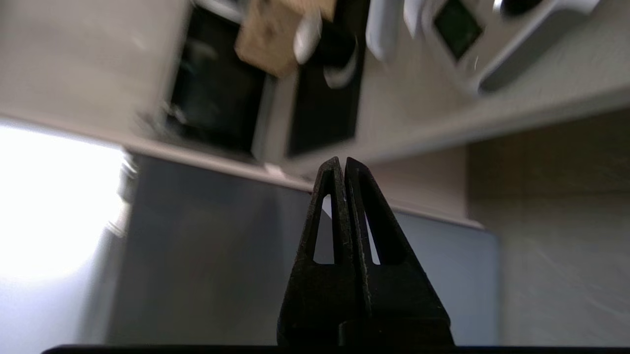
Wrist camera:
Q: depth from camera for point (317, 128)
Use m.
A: 0.760 meters.
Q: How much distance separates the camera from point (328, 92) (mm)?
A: 742 millimeters.
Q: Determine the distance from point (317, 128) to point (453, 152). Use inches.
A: 24.7 inches.
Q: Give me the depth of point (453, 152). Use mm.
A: 1146 millimeters.
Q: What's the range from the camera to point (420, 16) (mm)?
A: 499 millimeters.
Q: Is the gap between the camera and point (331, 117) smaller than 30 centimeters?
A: No.
